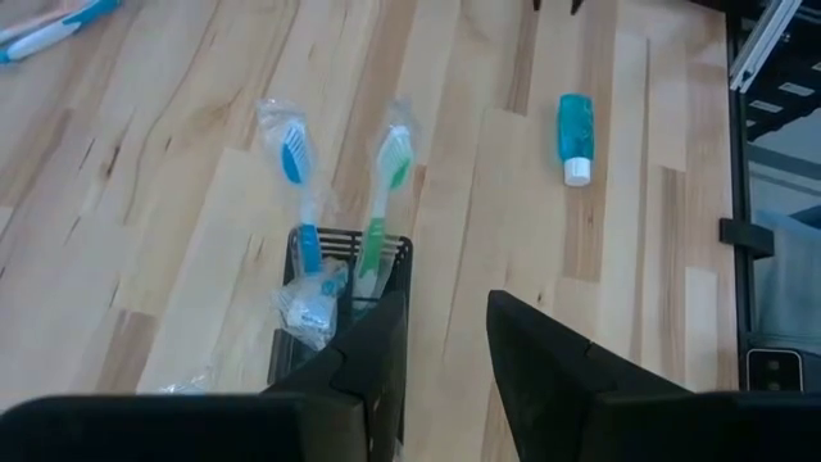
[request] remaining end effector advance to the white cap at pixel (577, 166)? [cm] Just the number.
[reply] 28.8
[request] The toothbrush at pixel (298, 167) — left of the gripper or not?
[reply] Yes.
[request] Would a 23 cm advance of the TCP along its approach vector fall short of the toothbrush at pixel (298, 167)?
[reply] No.
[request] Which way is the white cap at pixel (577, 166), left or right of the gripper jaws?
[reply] right
